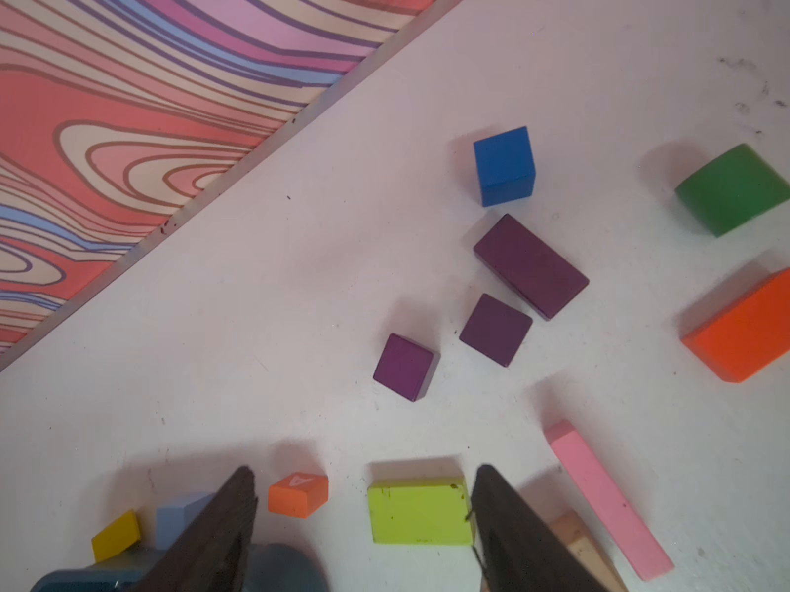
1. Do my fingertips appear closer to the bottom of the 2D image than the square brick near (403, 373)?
yes
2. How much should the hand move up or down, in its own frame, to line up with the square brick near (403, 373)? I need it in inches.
down 1.7
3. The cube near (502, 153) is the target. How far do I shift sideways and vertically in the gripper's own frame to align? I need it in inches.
right 3.3; up 2.8
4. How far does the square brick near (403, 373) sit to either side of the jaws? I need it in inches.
right 0.9
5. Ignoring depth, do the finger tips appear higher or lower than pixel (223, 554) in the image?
higher
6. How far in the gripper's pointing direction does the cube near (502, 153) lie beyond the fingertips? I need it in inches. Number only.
6.0
